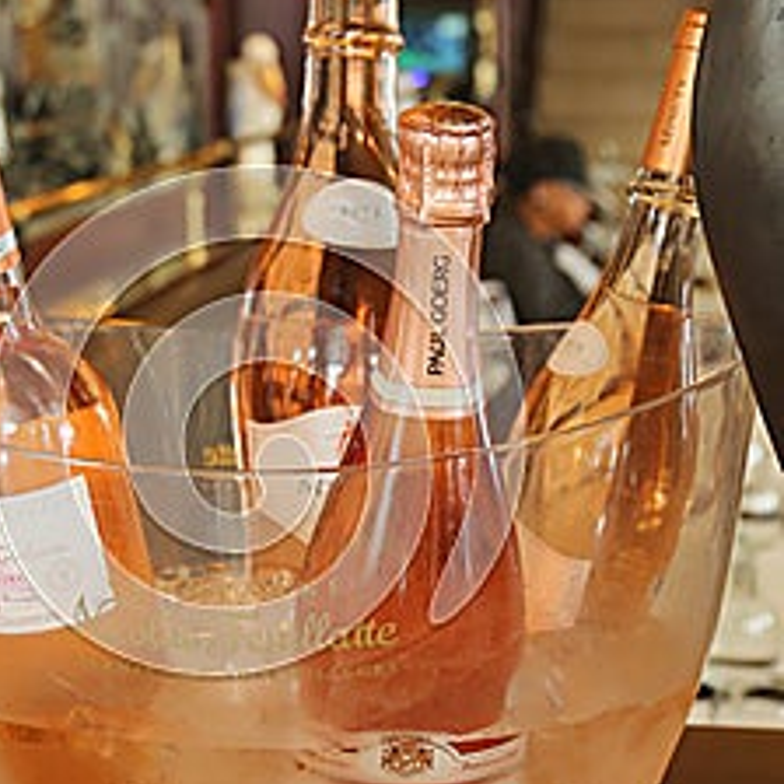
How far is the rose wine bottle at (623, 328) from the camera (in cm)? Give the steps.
Opposite edges: (677, 29), (662, 575)
True size ≈ 14.3 cm
Size in pixels = √((677 − 662)² + (575 − 29)²) = 546 px
Focal length ≈ 2140 px
Distance from the camera = focal length × true size ÷ size in pixels = 2140 × 14.3 ÷ 546 = 56.0 cm
